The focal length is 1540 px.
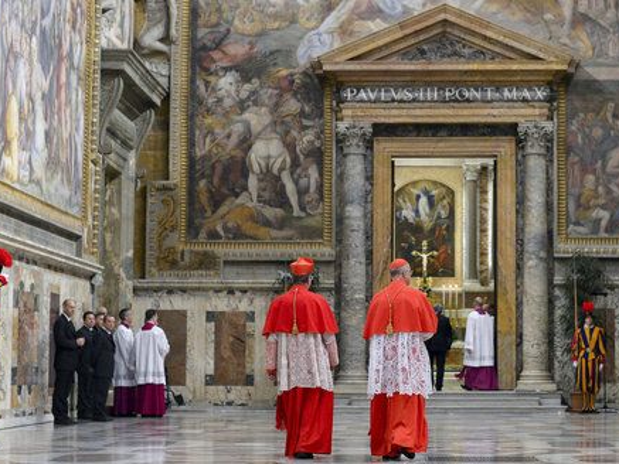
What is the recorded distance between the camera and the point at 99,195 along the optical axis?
75.5 ft

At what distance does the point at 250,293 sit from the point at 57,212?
6957mm

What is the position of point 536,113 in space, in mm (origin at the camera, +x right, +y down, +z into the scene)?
(3982, -2079, 26914)

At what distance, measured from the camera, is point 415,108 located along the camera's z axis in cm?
2707

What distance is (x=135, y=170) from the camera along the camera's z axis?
88.7ft

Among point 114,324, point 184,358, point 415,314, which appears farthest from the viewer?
point 184,358

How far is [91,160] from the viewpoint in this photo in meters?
22.4

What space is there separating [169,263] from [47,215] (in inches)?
291

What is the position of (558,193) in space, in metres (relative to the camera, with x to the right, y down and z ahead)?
(4.41, -0.69, 27.11)

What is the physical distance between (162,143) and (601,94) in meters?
7.87

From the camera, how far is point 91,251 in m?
22.5

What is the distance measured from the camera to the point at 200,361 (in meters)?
26.8

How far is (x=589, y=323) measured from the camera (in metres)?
25.0

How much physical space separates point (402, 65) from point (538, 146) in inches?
109

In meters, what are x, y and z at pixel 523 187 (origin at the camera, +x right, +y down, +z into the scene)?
(3.77, -0.79, 27.03)

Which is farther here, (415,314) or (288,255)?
(288,255)

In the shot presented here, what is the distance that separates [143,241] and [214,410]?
3.55 meters

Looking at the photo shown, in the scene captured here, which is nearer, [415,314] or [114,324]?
[415,314]

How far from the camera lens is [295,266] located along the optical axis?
44.8 feet

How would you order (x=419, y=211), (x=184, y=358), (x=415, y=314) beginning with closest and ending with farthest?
(x=415, y=314) → (x=184, y=358) → (x=419, y=211)

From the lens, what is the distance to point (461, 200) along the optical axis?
37.3 m

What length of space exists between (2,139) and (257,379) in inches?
393
